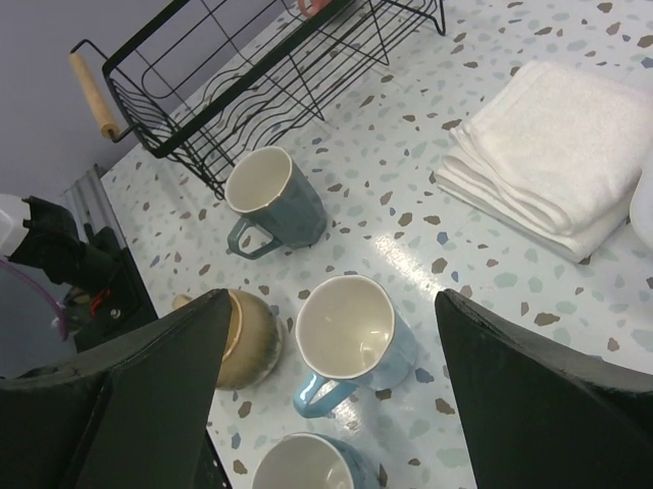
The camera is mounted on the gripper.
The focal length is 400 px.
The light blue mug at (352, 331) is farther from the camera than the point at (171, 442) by eleven inches.
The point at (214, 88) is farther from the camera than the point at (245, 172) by twelve inches.
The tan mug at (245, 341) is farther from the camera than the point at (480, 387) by eleven inches.
